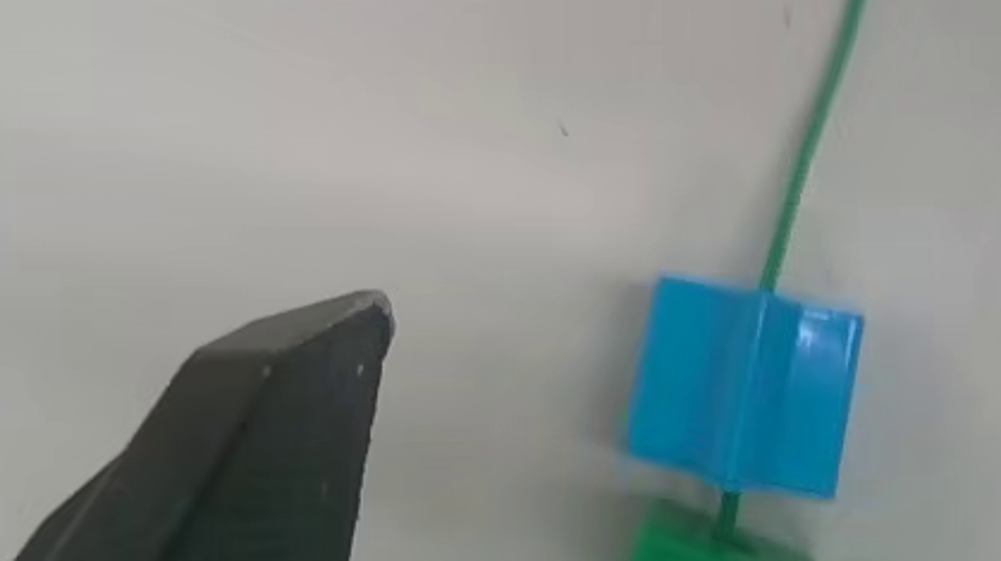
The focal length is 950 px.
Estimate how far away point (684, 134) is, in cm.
17.2
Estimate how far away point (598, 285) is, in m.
0.170
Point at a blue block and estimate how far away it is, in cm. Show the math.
Pixel: (748, 373)
Edge pixels: (641, 371), (848, 409)
Apparent size = sqrt((848 - 641)^2 + (409 - 371)^2) = 210 px
Real size ≈ 3.1 cm
Depth = focal length * real size / apparent size = 950 * 3.1 / 210 = 14.0 cm
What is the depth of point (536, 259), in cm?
17.3
